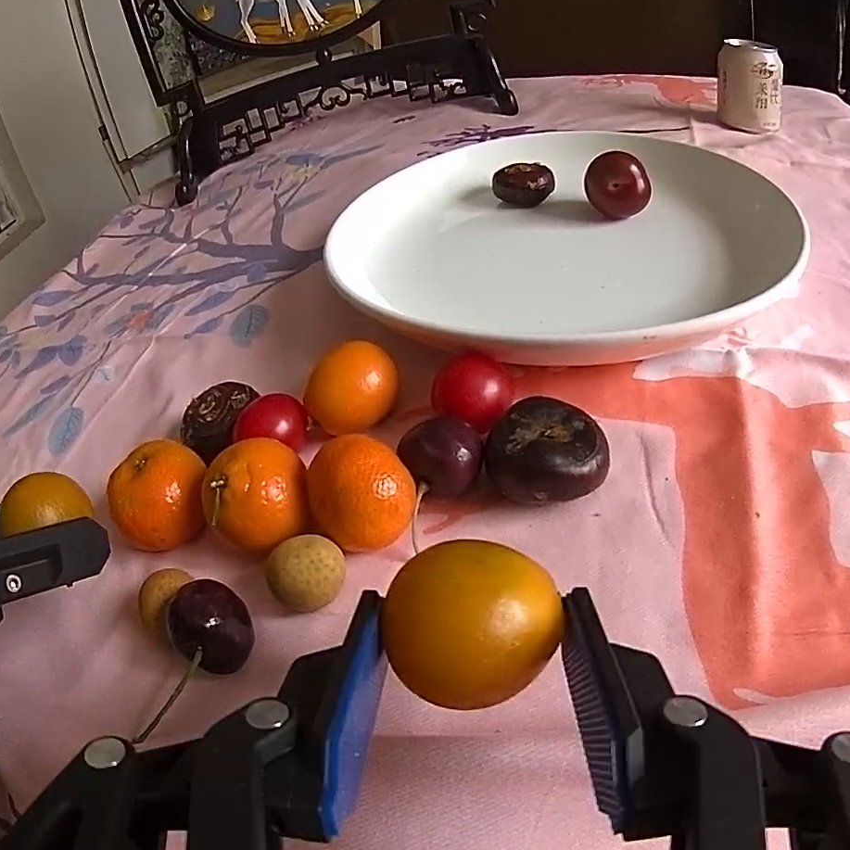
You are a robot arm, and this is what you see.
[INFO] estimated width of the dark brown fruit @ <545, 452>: 41 mm
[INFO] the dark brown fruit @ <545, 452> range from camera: 180 mm
